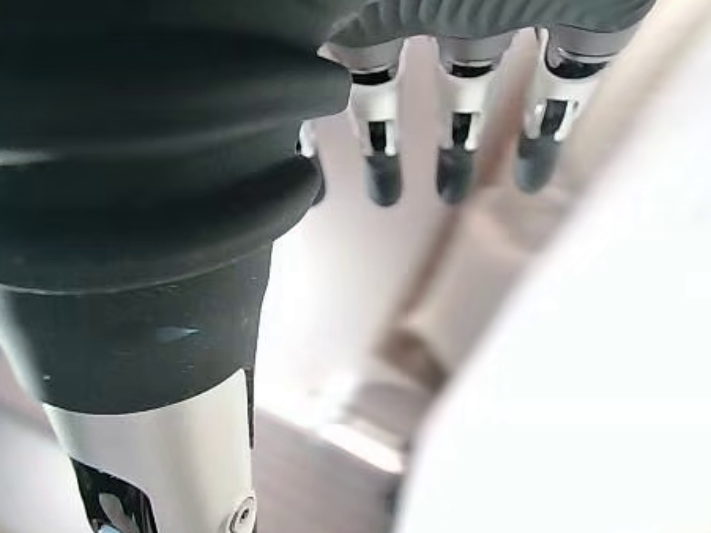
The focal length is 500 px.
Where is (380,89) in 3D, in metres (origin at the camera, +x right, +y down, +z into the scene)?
(0.008, -0.051, 0.152)

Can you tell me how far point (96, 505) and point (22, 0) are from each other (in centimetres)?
8.5

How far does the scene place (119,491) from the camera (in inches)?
3.60

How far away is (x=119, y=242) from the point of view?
63mm

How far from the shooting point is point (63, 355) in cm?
7.5

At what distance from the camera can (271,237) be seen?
0.245ft

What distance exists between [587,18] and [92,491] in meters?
0.130

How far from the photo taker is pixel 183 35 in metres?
0.056

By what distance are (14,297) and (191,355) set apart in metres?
0.024

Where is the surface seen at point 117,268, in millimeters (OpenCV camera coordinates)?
(-29, 1, 63)

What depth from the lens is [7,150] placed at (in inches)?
2.21

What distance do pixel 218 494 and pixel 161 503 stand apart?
1.0 cm

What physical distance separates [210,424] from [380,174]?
127mm

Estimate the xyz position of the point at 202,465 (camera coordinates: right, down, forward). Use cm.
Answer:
(-2.8, 3.7, 9.1)

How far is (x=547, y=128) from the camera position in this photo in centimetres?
16.5

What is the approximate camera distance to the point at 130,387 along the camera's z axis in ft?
0.259

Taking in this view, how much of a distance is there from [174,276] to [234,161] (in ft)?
0.057

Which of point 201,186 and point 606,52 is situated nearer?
point 201,186

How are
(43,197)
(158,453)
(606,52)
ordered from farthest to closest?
1. (606,52)
2. (158,453)
3. (43,197)

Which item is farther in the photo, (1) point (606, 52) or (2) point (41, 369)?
(1) point (606, 52)

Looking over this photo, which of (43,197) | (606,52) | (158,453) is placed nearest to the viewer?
(43,197)

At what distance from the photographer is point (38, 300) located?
2.79 inches

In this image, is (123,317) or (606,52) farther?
(606,52)
